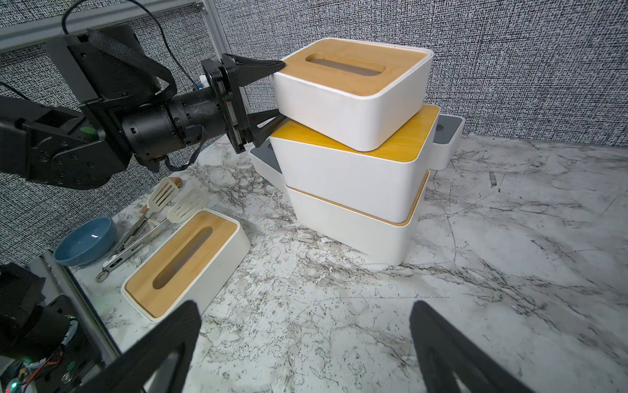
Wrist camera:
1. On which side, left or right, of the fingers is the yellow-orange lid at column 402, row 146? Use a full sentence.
Aligning the TCP with the yellow-orange lid at column 402, row 146 requires a shift to the right.
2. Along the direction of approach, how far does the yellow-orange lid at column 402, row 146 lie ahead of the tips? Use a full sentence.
Along the gripper's pointing direction, the yellow-orange lid at column 402, row 146 lies ahead of the fingertips by 17.7 centimeters.
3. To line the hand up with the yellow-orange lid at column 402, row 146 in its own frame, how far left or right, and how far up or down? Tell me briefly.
Move the gripper 10.5 centimeters right and 2.0 centimeters up.
